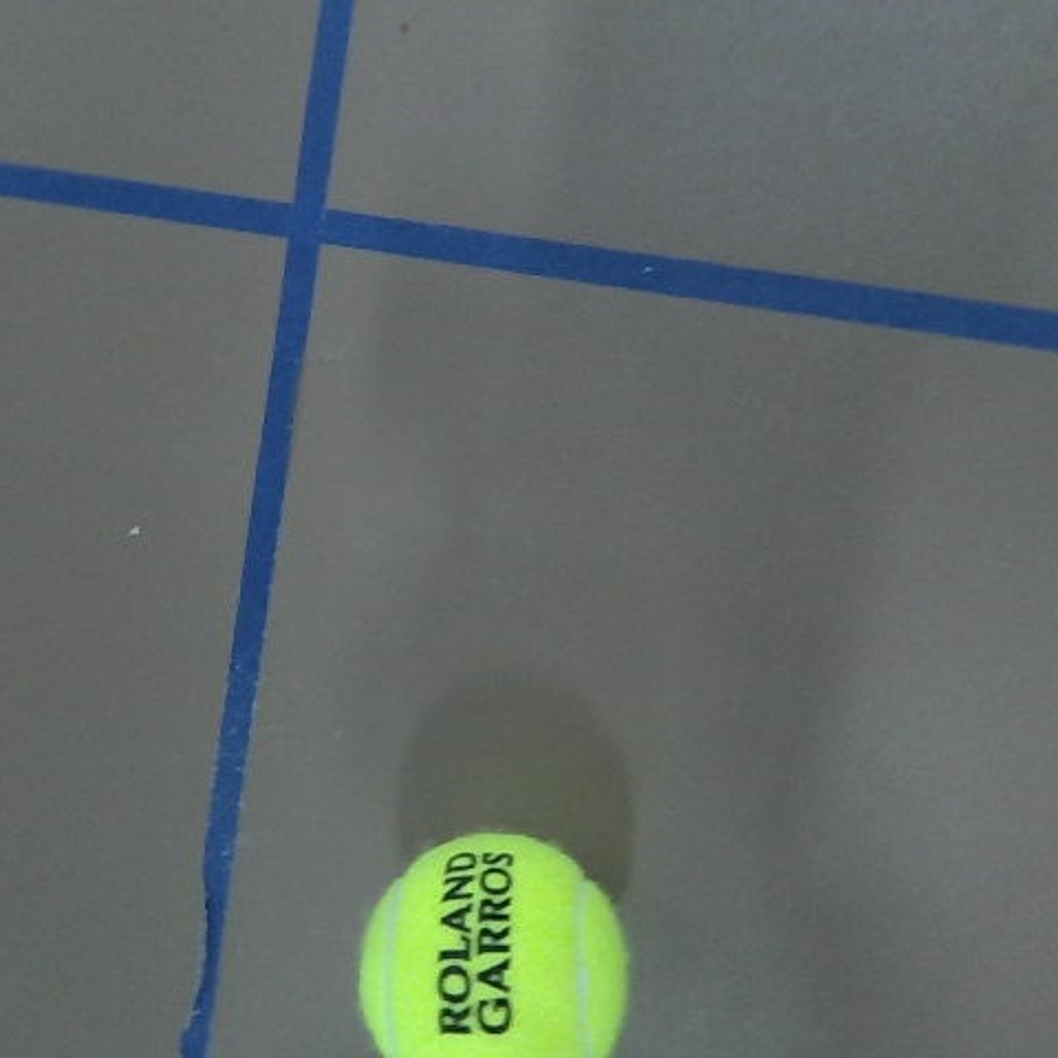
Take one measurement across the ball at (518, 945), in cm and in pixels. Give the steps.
Physical span ≈ 6.6 cm
Opposite edges: (364, 945), (624, 945)
Span in pixels = 624 − 364 = 260 px
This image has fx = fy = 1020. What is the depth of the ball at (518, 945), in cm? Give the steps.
Distance = focal length × physical span / span in pixels = 1020 × 6.6 / 260 = 25.9 cm
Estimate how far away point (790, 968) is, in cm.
29.0
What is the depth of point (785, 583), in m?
0.280
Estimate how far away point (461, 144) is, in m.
0.284
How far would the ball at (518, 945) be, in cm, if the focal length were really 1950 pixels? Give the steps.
Distance = focal length × physical span / span in pixels = 1950 × 6.6 / 260 = 49.5 cm
